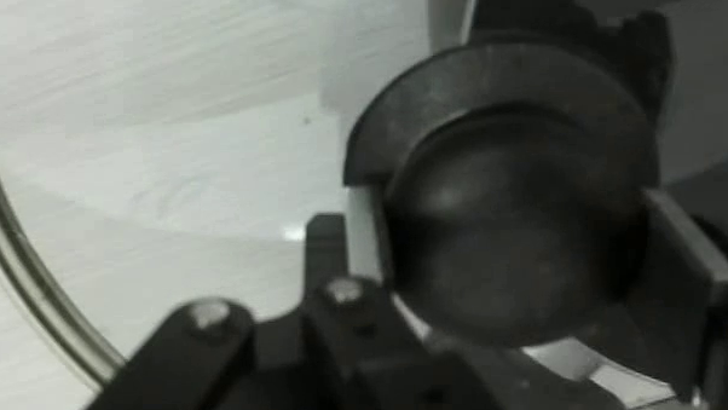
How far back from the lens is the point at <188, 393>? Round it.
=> 4 inches
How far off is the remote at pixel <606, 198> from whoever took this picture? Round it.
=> not found
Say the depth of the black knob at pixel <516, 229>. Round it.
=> 6 inches
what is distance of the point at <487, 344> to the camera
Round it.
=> 6 inches
